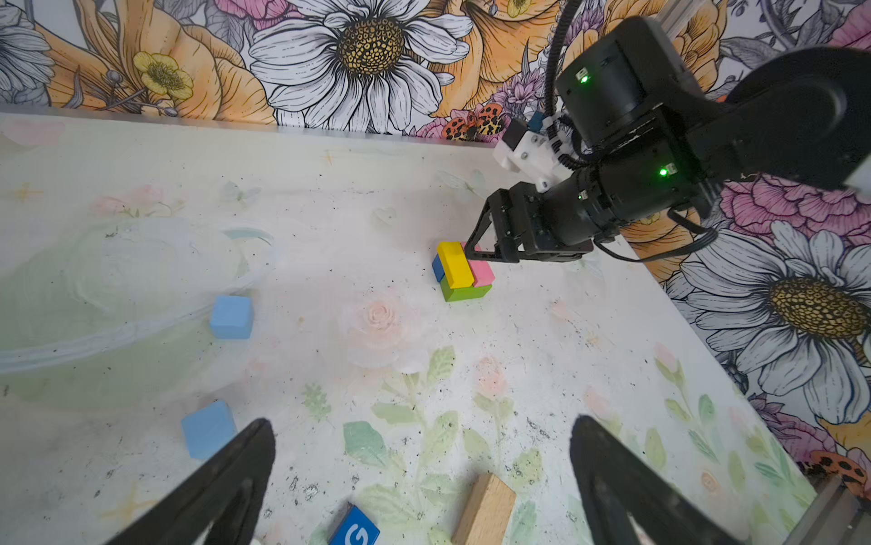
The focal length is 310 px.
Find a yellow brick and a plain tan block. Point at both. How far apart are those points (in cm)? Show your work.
Yellow brick: pixel (457, 273), depth ≈ 39.2 cm
Plain tan block: pixel (488, 509), depth ≈ 27.2 cm
Difference across the image ≈ 19.3 cm
Depth difference = 39.2 - 27.2 = 12.0 cm
Distance = √(difference across the image² + depth difference²) = √(19.3² + 12.0²) = 22.7 cm
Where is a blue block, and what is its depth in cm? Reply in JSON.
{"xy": [210, 426], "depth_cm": 24.1}
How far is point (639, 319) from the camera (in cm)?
52.6
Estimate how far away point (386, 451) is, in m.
0.30
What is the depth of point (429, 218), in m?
0.49
